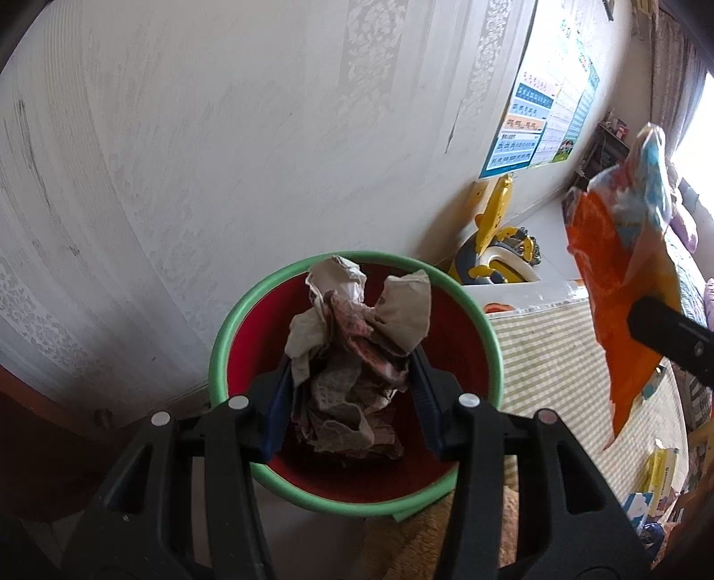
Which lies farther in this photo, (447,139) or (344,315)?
(447,139)

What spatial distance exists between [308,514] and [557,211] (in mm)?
2037

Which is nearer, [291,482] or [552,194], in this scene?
[291,482]

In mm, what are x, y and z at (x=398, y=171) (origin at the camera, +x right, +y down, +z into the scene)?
(72, -183, 427)

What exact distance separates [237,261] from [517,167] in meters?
0.87

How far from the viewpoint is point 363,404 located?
0.311ft

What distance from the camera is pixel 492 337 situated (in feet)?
0.73

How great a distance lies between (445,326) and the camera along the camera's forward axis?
26.9 cm

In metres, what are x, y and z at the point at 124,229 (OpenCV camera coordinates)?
(-0.245, -0.056, 0.212)

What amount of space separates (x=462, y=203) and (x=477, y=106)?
11.32 inches

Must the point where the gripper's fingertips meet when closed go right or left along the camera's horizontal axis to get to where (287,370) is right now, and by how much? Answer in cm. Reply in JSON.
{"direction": "left", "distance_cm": 2.4}

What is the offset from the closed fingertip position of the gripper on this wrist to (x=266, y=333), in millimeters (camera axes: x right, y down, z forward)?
(-90, 19, 139)

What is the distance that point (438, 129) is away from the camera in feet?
1.32

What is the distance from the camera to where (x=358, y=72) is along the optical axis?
0.25 m

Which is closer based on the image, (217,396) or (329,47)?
(217,396)

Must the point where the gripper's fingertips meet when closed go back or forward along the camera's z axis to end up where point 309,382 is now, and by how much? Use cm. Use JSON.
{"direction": "back", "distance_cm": 3.5}

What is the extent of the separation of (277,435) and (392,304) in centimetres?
6.1

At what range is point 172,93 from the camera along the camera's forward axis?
0.16 m

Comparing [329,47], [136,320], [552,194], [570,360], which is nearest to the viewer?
[329,47]

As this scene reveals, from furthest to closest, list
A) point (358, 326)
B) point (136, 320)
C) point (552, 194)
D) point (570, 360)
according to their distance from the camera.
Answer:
point (552, 194), point (136, 320), point (570, 360), point (358, 326)

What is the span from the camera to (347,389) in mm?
91

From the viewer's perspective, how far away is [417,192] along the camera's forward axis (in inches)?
19.98

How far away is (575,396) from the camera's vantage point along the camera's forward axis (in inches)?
8.86

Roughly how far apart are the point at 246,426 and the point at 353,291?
63mm

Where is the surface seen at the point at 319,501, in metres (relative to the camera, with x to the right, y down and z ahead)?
(-0.023, 0.143, 0.135)

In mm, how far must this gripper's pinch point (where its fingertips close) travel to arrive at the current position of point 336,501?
113

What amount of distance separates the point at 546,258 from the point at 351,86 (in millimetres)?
1277
